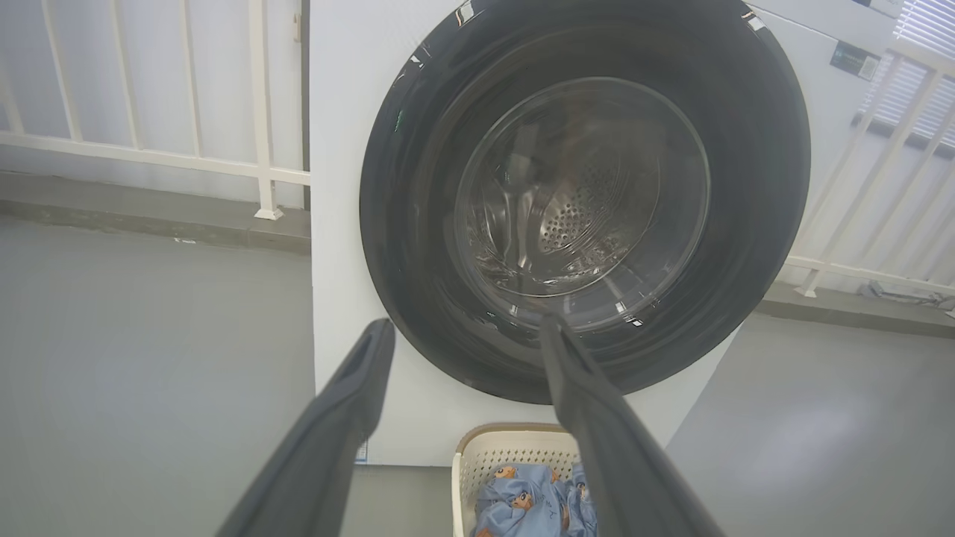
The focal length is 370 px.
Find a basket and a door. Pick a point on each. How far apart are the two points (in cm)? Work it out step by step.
Basket: pixel (478, 447), depth ≈ 53.1 cm
Door: pixel (417, 186), depth ≈ 35.8 cm
Difference in the image plane ≈ 34.7 cm
Depth difference = 53.1 - 35.8 = 17.3 cm
Distance = √(difference in the image plane² + depth difference²) = √(34.7² + 17.3²) = 38.8 cm
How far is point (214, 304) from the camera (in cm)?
86.1
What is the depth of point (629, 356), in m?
0.465
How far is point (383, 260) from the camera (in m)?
0.377
